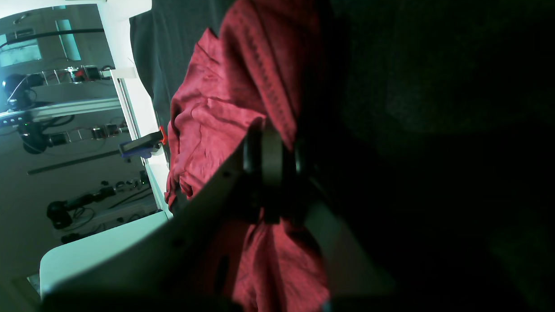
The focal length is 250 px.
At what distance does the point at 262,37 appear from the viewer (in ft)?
0.291

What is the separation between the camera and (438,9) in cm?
6.2

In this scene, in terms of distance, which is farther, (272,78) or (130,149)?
(130,149)

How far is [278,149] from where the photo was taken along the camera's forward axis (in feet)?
0.300

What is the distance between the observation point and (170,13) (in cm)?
25.0

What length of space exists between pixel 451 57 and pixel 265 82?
2.31 inches

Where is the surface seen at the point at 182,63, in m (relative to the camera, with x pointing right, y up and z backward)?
(-0.101, 0.099, -0.265)

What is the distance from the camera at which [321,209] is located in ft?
0.246

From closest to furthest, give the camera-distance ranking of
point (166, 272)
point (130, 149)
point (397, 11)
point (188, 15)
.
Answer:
point (166, 272) → point (397, 11) → point (188, 15) → point (130, 149)

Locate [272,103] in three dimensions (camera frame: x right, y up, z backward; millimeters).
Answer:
(-2, 20, -95)

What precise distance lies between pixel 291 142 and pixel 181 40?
8.36 inches

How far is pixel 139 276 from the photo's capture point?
0.050 meters

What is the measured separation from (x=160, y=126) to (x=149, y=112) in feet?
0.380

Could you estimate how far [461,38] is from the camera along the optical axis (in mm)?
60

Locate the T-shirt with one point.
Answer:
(228, 110)

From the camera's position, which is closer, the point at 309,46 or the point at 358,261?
the point at 358,261

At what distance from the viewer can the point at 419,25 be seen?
67mm

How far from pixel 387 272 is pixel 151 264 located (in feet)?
0.160
